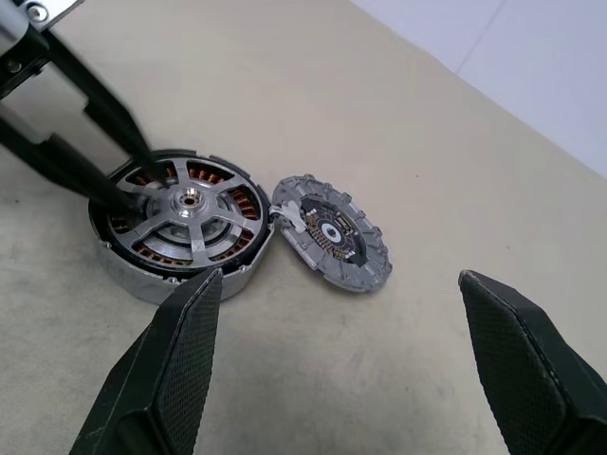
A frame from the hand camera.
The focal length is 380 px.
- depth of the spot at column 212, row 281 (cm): 9.6
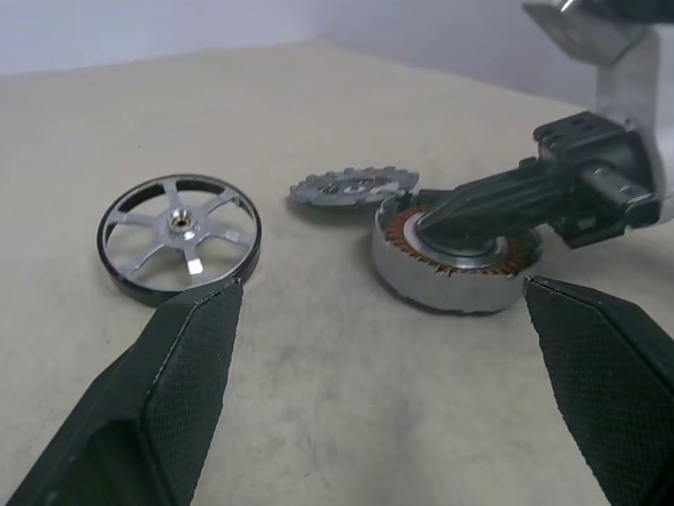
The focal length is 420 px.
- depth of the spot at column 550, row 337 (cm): 9.0
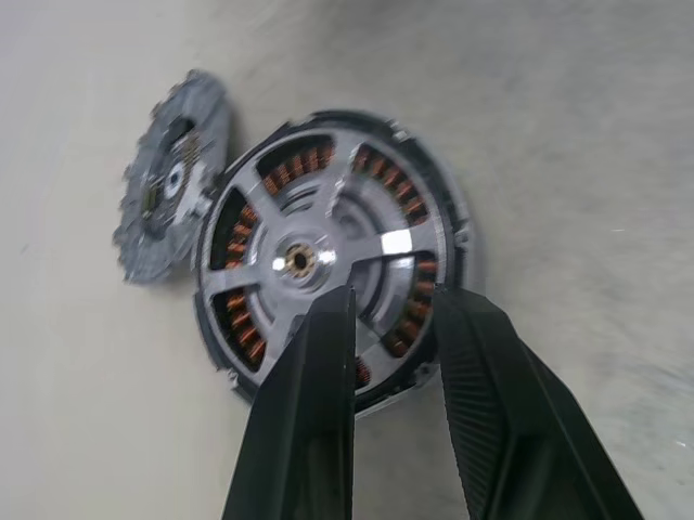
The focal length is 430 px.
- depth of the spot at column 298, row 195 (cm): 13.0
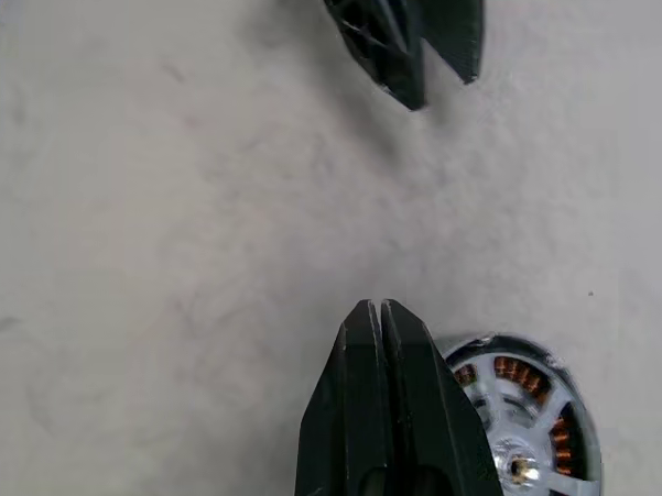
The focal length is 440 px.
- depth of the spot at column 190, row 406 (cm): 12.7
